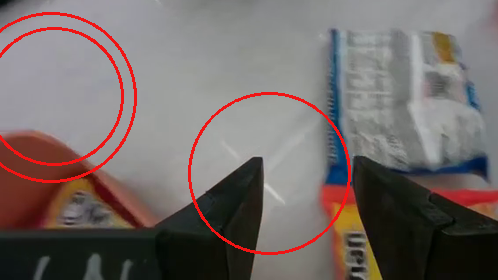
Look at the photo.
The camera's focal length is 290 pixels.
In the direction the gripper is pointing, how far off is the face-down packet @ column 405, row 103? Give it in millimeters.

96mm.

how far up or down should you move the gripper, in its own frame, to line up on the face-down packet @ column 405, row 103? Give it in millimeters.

Up by 1mm.

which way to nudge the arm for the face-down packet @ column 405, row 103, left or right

Right.

